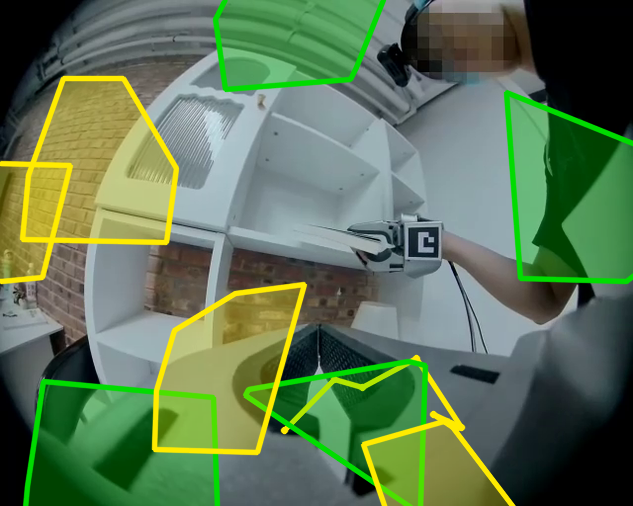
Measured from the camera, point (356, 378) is 7 cm away.
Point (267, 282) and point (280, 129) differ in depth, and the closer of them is point (280, 129).
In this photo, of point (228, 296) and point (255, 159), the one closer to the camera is point (255, 159).
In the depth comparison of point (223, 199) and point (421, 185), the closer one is point (223, 199).
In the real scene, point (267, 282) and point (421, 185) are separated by 82 cm, point to point.
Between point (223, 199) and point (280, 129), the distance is 28 cm.
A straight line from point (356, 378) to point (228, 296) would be 54 cm long.
